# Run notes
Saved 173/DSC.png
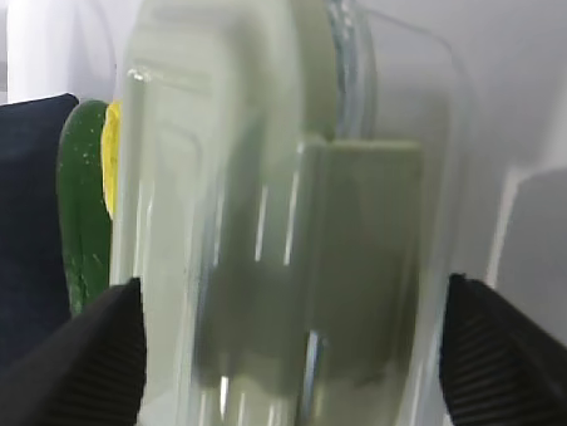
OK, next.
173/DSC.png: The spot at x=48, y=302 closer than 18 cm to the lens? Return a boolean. False
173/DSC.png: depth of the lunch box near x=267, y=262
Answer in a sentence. The depth is 11.0 cm.
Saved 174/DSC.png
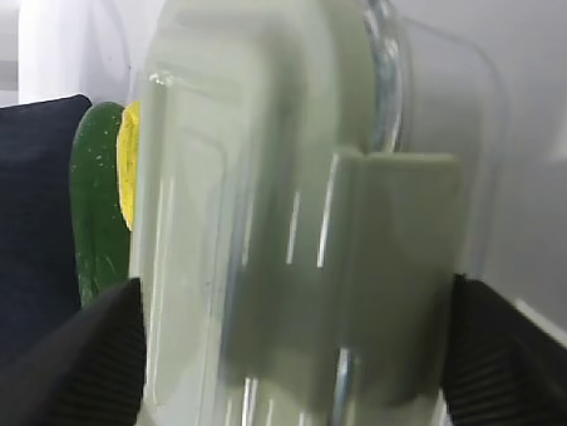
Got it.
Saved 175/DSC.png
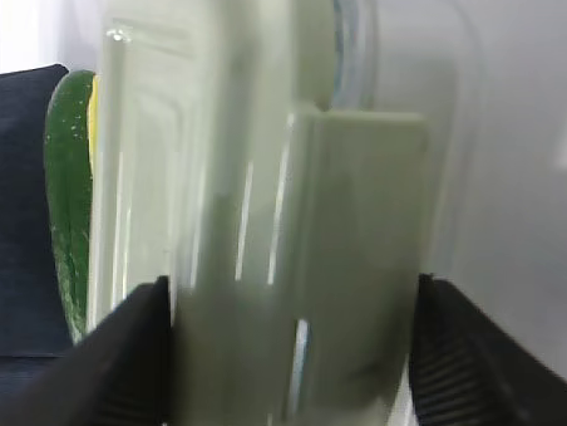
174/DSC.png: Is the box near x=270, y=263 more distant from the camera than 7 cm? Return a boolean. True
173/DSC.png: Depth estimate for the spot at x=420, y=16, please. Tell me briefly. About 15.2 cm.
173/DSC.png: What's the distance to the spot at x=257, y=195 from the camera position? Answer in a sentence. I'd estimate 10.9 cm.
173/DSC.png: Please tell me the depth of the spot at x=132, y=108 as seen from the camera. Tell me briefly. Maybe 16.4 cm.
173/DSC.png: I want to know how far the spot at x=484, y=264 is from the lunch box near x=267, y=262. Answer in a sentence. It's about 5.5 cm.
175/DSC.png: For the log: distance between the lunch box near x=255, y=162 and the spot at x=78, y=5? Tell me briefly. Somewhere around 41.7 cm.
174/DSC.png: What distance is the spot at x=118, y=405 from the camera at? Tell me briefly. 10.7 cm from the camera.
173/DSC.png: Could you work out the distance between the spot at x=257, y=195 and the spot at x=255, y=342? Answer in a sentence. They're about 2.7 cm apart.
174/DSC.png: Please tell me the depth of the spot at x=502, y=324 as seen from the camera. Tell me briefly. Somewhere near 9.7 cm.
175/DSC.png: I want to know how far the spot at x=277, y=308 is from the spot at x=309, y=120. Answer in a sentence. The distance is about 2.9 cm.
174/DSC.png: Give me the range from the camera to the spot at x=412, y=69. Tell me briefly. Somewhere near 10.3 cm.
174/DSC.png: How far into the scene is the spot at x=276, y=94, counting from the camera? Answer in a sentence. The depth is 10.5 cm.
